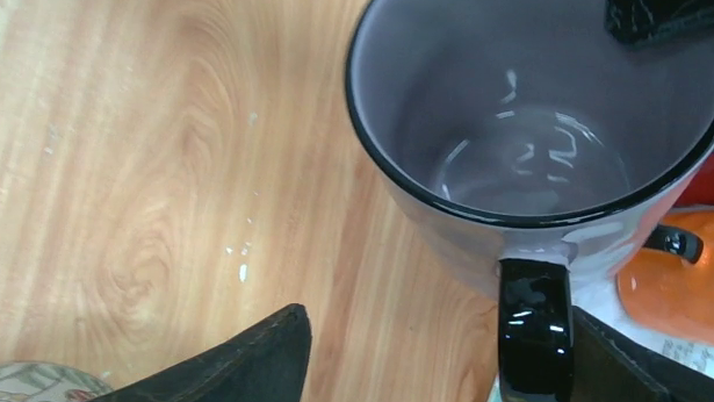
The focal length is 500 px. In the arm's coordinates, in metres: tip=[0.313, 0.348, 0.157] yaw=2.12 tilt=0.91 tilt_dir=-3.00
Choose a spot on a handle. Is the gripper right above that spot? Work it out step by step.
Handle: at (534, 287)
Where the gripper would land: (412, 321)
Offset right in the image ≈ 0.005 m
Offset up in the image ≈ 0.014 m
Image right, in the arm's axes = (cos(yaw), sin(yaw)) = (cos(2.12), sin(2.12)) = (-0.522, 0.853)
Image up, in the arm's axes = (-sin(yaw), cos(yaw)) = (-0.853, -0.522)
Move = offset right * image right + offset up * image up = 0.005 * (-0.522, 0.853) + 0.014 * (-0.853, -0.522) = (-0.015, -0.003) m
New position = tip + move = (0.313, 0.348) + (-0.015, -0.003) = (0.298, 0.345) m
Distance to move = sqrt((-0.015)^2 + (-0.003)^2) = 0.015 m
Lined up (within 0.02 m)? 0.015 < 0.02, so yes
